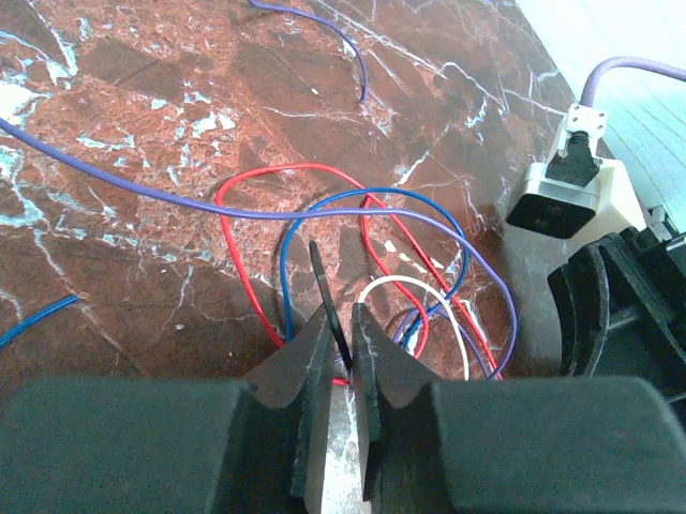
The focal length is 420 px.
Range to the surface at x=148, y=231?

The depth is 5.0 in.

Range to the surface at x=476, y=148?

The depth is 11.0 in.

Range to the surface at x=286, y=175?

The depth is 6.7 in.

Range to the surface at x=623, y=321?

The depth is 7.8 in.

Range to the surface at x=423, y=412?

The depth is 1.6 in.

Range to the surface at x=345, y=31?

The depth is 9.2 in.

